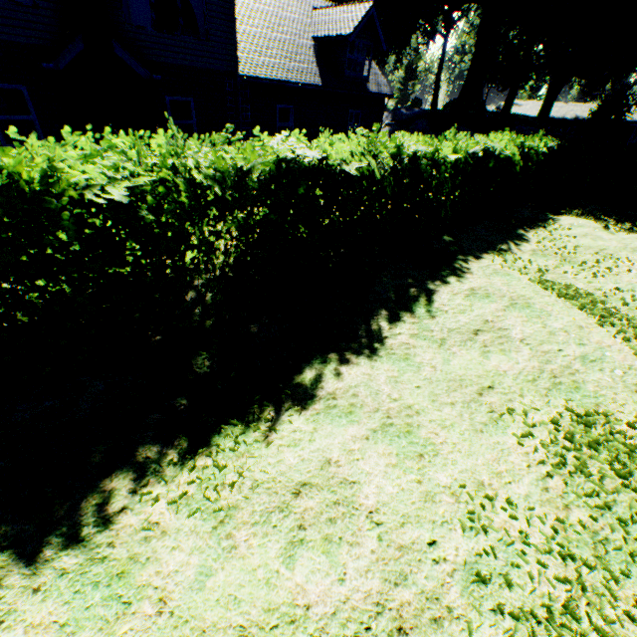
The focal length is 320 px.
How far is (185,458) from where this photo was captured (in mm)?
3340

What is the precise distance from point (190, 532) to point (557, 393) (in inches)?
190

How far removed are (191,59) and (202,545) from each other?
14812mm

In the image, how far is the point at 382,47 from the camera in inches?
662

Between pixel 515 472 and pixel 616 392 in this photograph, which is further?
pixel 616 392

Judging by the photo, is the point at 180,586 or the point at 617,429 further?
the point at 617,429

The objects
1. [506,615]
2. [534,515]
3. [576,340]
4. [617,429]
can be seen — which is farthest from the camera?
[576,340]

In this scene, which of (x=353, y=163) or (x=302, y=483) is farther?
(x=353, y=163)

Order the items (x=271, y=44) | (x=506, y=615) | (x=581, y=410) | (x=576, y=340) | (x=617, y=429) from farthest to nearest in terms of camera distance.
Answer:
(x=271, y=44)
(x=576, y=340)
(x=581, y=410)
(x=617, y=429)
(x=506, y=615)

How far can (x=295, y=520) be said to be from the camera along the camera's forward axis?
288cm

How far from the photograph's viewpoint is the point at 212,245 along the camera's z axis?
4.61m

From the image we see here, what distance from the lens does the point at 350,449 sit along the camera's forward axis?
3.43 meters

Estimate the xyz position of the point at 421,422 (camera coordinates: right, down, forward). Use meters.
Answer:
(1.25, 1.27, 3.88)

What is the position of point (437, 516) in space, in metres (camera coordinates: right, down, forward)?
(1.08, 1.80, 2.90)

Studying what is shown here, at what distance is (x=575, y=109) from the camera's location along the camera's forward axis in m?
50.9

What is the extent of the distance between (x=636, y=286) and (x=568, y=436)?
6242mm

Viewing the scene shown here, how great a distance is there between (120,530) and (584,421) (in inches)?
205

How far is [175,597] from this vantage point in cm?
239

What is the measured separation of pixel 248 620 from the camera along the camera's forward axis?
7.55 feet

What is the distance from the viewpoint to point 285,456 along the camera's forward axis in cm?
337

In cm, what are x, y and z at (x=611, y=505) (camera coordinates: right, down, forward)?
(289, 184, 314)

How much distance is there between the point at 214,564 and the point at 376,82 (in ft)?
74.5

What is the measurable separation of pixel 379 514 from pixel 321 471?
66 cm
